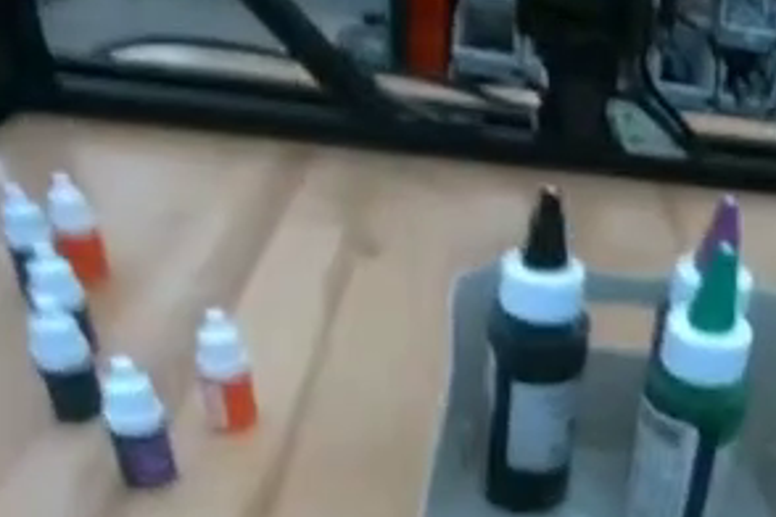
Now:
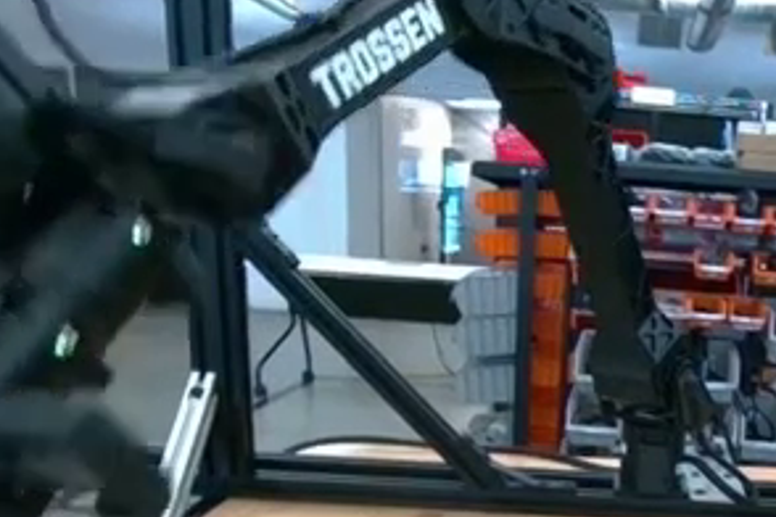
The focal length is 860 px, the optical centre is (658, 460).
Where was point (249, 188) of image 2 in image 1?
moved
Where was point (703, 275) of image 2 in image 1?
out of view
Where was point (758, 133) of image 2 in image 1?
out of view
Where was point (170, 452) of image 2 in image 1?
out of view
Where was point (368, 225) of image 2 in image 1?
out of view
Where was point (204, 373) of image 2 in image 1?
out of view
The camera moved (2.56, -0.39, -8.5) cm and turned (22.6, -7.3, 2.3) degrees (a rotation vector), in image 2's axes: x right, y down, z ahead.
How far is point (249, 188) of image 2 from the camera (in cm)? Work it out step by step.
Match in image 1: it moved, so can't triangulate
Depth by eye ≈ 37.8 cm
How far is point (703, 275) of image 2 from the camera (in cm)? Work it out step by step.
Match in image 1: out of view, so can't triangulate
Depth by eye ≈ 227.5 cm
